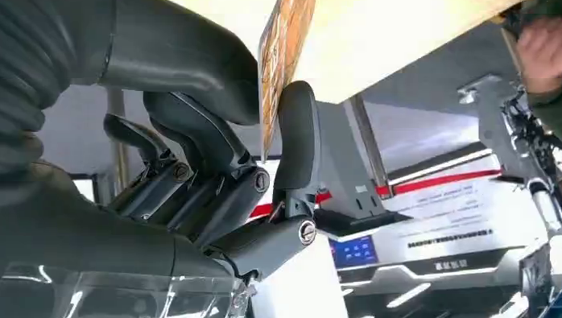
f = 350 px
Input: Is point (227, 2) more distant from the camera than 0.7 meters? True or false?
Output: false
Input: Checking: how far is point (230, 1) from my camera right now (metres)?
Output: In camera coordinates, point (230, 1) has a depth of 0.37 meters.
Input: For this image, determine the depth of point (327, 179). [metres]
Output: The depth of point (327, 179) is 1.57 meters.
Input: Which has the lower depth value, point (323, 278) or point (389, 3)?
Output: Point (323, 278) and point (389, 3) differ in depth, and the closer of them is point (389, 3).
